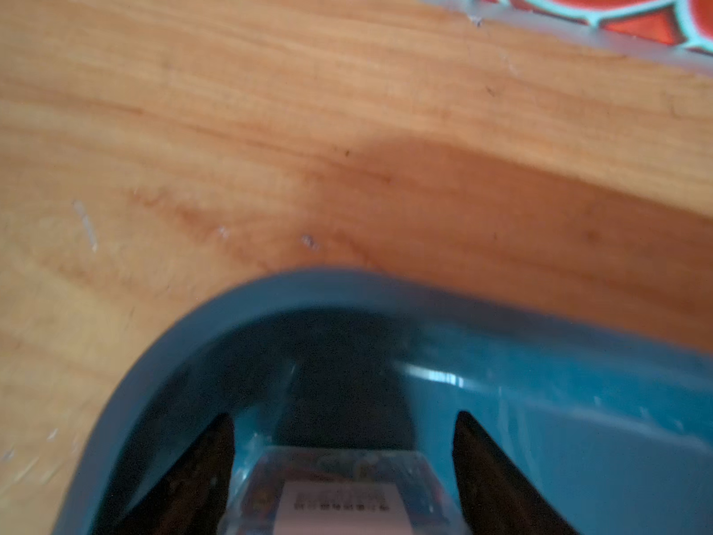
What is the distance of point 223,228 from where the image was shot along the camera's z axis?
0.137 metres

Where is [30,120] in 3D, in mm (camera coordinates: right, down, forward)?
(-156, -65, 133)

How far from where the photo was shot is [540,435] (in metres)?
0.134

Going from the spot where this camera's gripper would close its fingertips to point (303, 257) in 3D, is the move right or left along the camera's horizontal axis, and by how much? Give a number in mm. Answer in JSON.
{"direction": "left", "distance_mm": 21}

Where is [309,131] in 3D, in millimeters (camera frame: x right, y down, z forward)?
(-24, -63, 146)

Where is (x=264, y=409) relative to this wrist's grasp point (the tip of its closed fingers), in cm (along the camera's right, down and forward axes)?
(-3.5, 0.8, 3.0)

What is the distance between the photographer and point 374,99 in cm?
15.1

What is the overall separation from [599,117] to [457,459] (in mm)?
178

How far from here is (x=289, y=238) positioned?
0.139 m

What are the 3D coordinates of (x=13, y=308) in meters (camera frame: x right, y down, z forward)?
(-0.150, 0.017, 0.124)

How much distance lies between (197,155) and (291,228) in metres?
0.056

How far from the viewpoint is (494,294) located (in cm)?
14.4

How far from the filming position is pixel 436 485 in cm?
10.2

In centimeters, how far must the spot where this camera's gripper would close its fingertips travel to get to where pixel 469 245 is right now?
9.5

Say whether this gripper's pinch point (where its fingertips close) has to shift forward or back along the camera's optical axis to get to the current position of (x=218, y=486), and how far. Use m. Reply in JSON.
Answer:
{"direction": "back", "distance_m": 0.025}

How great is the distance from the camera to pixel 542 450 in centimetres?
13.4

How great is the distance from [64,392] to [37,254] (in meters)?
0.058

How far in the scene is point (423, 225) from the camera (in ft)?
0.476

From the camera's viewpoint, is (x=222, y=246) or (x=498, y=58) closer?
(x=222, y=246)

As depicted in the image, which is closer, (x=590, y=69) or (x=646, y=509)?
(x=646, y=509)

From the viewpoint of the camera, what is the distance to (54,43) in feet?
0.454

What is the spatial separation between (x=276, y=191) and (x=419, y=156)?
7.2 centimetres

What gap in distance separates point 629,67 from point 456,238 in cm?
13.7

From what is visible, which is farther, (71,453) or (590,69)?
(590,69)

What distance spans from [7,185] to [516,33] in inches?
10.38
